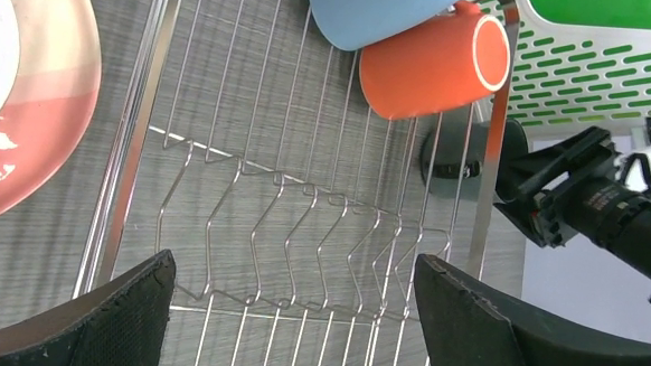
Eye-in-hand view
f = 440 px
Operator: How far is the orange mug in front of your fingers, counting only the direction they point?
Options: 21.3 cm | 7.9 cm | 13.0 cm
Robot: 21.3 cm
Operator: Measure the sideways offset of the orange mug from the jaws.
Options: 11.0 cm to the left | 11.0 cm to the right
Robot: 11.0 cm to the right
Operator: Left/right offset of the plate near (35, 131) with respect to the end effector?
Options: 14.9 cm to the left | 14.9 cm to the right
Robot: 14.9 cm to the left
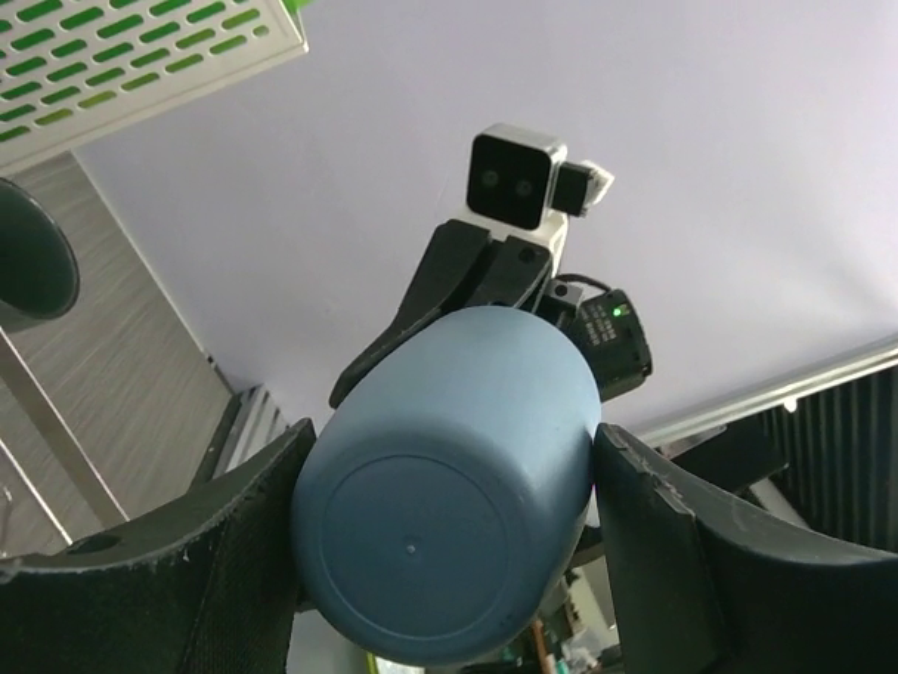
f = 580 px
Operator: How far is the dark grey mug in front of your fingers, counting only the direction they point?
Options: 7.0 cm | 20.0 cm | 11.8 cm
Robot: 20.0 cm
Operator: Measure the sideways offset of the dark grey mug from the jaws.
Options: 27.0 cm to the right | 27.0 cm to the left
Robot: 27.0 cm to the left
